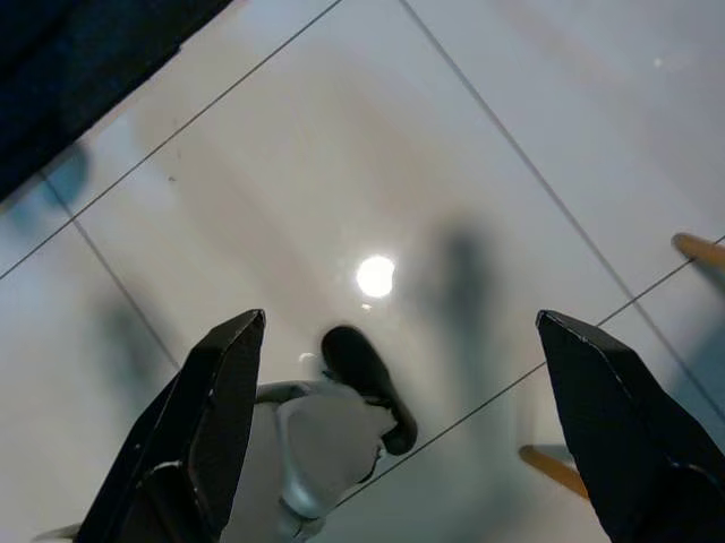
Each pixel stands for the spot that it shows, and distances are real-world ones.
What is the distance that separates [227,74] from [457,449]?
60.2 cm

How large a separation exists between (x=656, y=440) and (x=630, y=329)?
59.7 cm

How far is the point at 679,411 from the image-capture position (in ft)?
0.24

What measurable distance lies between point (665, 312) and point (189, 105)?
2.271 feet

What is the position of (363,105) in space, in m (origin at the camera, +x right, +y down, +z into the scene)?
(0.003, -0.211, 0.612)

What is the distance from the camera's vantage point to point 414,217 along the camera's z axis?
0.61 meters

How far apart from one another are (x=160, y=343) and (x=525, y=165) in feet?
1.85

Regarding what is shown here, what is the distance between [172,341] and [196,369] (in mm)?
611

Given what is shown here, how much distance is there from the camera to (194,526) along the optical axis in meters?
0.07

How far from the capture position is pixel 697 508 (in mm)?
65

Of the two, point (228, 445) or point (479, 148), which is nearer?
point (228, 445)

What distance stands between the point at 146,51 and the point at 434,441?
0.67 m

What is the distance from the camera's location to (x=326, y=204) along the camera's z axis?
0.62m

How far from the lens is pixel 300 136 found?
0.62m

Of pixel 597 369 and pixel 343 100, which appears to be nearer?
pixel 597 369

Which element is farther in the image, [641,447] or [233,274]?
[233,274]

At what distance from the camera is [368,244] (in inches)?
24.22

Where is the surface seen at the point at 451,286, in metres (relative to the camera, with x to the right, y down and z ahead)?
(0.121, 0.034, 0.605)

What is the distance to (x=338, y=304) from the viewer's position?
0.62m

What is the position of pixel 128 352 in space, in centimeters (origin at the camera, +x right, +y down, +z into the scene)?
(-34.2, 13.4, 66.2)

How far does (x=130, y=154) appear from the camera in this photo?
636mm
